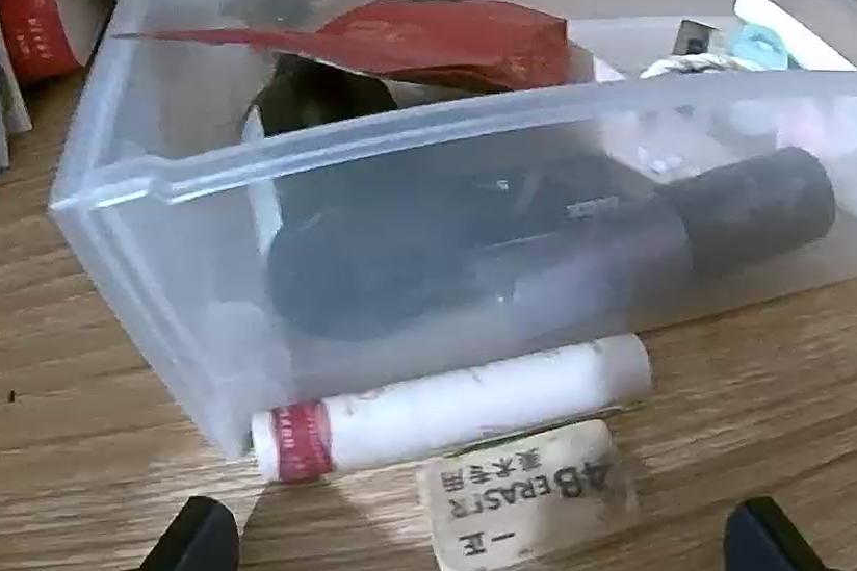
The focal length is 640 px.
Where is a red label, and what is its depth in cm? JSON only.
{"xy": [304, 424], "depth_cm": 12.1}
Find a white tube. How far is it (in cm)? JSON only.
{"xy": [414, 419], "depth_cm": 12.5}
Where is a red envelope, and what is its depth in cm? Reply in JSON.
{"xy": [460, 44], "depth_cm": 13.0}
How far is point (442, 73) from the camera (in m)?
0.11
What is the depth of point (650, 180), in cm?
10.3
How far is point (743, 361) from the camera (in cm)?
15.0
